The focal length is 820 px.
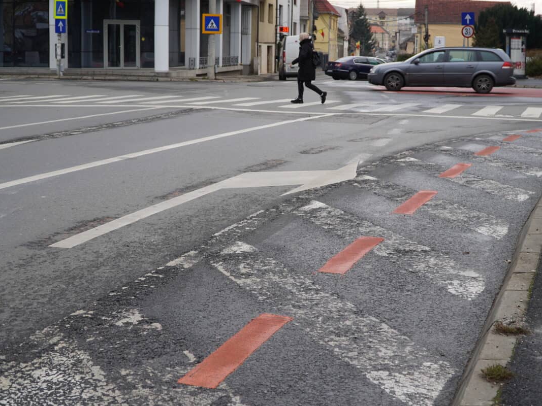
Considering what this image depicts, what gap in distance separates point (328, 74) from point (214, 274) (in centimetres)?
4430

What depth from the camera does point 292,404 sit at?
339 cm

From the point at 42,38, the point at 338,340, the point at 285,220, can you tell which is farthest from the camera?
the point at 42,38

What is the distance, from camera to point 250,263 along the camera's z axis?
553cm

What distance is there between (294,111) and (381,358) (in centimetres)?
1410

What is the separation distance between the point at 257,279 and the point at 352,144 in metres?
7.16

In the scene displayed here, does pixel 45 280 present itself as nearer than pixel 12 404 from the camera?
No

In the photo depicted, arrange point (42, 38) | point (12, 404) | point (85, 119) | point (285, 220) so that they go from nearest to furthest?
point (12, 404) < point (285, 220) < point (85, 119) < point (42, 38)

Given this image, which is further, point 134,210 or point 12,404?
point 134,210

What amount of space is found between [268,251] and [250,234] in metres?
0.56

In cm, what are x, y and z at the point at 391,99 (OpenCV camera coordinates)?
(333, -286, 2272)

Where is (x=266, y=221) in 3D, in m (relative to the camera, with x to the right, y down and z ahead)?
(-0.04, 0.15, 6.86)

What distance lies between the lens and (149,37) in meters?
41.6

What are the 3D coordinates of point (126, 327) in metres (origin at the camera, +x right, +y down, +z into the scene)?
(-0.74, 0.64, 4.25)

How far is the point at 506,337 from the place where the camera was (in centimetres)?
398

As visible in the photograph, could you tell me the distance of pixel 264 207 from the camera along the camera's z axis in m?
7.43

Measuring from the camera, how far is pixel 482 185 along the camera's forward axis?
28.7ft

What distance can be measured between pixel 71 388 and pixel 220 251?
96.5 inches

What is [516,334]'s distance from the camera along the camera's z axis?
4043 mm

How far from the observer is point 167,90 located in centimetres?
2638

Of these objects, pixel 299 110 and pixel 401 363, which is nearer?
pixel 401 363

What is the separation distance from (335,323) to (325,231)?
7.18 feet

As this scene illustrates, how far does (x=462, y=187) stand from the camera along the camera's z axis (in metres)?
8.63
